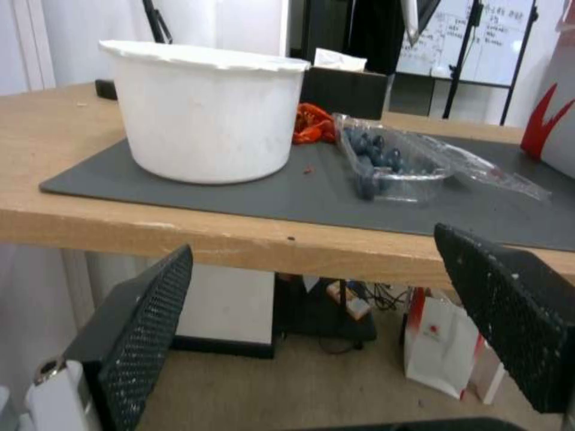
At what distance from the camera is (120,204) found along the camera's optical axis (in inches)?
9.79

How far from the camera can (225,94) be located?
9.95 inches

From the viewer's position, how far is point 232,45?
2.580ft

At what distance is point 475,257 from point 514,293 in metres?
0.018

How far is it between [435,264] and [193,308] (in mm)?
1001

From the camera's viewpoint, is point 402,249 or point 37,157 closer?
point 402,249

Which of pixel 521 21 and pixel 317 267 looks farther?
pixel 521 21

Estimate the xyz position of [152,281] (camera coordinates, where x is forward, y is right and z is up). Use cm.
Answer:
(8.4, -3.8, -1.4)

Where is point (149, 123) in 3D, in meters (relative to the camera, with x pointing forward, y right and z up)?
(0.269, -0.125, 0.065)

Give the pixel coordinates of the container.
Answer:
(389, 164)

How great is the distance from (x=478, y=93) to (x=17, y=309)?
3030mm

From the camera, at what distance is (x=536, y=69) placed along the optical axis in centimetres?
230.0

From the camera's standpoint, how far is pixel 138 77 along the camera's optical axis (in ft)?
0.824

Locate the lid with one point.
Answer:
(484,170)

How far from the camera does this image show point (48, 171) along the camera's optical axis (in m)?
0.289

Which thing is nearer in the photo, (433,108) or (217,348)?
(217,348)

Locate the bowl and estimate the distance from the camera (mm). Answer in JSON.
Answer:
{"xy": [203, 111], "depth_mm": 255}

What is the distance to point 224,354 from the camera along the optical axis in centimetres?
113.4

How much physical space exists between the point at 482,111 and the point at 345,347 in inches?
87.20

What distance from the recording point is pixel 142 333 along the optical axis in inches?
3.00
